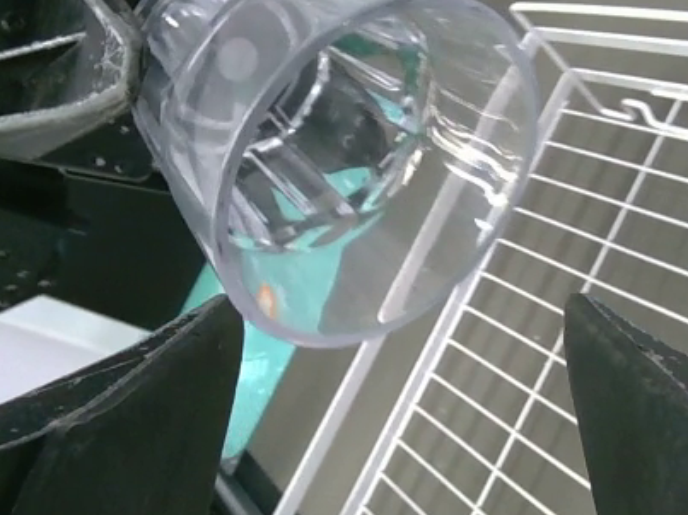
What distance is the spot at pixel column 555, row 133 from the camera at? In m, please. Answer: roughly 0.522 m
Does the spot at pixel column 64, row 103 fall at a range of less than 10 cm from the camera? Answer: no
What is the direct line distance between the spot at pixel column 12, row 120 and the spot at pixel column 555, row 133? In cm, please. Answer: roughly 43.0 cm
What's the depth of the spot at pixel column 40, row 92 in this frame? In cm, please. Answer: roughly 19.7 cm
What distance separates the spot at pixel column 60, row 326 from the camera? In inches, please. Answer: roughly 31.0 in
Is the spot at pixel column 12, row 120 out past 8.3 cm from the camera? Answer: yes
